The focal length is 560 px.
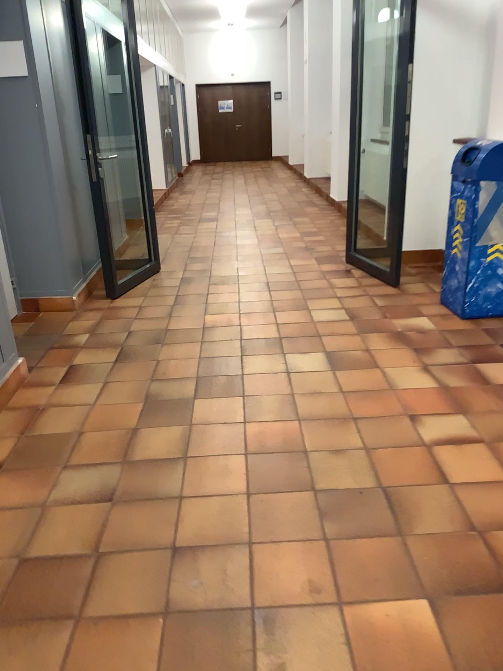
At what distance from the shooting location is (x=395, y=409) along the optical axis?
2.59 metres

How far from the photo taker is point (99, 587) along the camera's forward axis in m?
1.66

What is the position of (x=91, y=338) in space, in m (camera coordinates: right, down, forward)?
(-1.02, 0.06, 3.57)

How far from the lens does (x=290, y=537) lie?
1828mm

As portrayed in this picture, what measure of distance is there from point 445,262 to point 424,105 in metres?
1.61

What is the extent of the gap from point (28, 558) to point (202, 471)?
0.68m

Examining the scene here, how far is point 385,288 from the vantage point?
13.9 ft

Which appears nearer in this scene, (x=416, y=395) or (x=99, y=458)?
(x=99, y=458)

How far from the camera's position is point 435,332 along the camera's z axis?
11.1ft

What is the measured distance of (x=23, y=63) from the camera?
362 centimetres

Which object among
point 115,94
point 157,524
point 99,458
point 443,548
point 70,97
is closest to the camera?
point 443,548

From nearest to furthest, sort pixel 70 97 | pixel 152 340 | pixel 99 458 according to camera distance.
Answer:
pixel 99 458, pixel 152 340, pixel 70 97

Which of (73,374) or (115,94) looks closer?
(73,374)

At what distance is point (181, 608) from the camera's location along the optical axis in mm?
1582

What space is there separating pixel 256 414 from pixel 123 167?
2.77 m

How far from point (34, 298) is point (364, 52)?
3322 millimetres

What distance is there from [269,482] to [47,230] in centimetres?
268

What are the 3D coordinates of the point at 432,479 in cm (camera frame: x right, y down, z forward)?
(68, 57, 208)

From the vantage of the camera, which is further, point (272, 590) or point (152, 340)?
point (152, 340)

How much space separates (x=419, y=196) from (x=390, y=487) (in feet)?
11.2

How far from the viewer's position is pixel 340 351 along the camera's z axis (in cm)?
321

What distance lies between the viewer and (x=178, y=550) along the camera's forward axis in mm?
1790

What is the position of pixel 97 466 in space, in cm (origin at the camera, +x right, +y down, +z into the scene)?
(-62, 56, 225)
